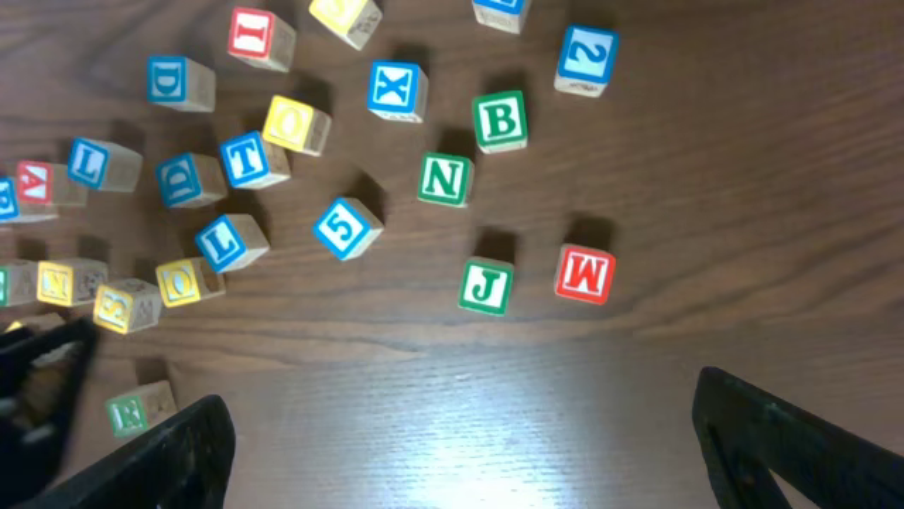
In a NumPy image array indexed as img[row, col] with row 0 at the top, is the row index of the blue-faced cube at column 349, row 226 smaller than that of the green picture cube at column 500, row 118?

No.

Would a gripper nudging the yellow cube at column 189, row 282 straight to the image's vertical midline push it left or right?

Right.

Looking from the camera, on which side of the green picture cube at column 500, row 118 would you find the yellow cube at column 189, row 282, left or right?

Left.

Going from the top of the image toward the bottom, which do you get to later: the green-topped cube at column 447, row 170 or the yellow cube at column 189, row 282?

The yellow cube.

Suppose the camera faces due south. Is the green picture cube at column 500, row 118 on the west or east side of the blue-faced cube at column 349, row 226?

West.

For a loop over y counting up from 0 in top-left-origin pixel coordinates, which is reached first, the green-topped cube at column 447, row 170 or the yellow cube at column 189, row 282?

The green-topped cube.

